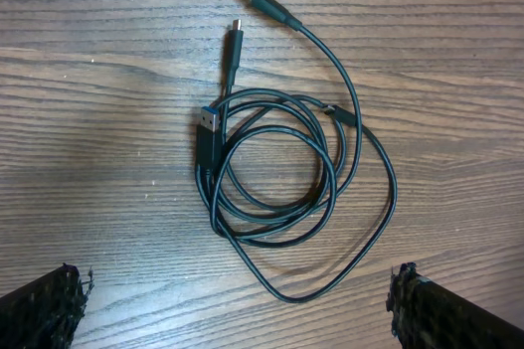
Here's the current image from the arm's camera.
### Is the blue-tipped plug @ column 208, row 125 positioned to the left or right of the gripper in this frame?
Looks like left.

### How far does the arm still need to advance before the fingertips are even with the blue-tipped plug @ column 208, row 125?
Around 4.8 in forward.

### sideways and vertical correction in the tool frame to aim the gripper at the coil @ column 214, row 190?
You'd move 0.7 in left and 1.5 in down.

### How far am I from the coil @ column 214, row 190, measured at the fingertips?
Approximately 5.1 in.

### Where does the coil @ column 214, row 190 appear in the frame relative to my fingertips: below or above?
In the frame, the coil @ column 214, row 190 is above the fingertips.

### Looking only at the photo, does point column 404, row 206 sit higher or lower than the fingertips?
Point column 404, row 206 is higher in the photo.

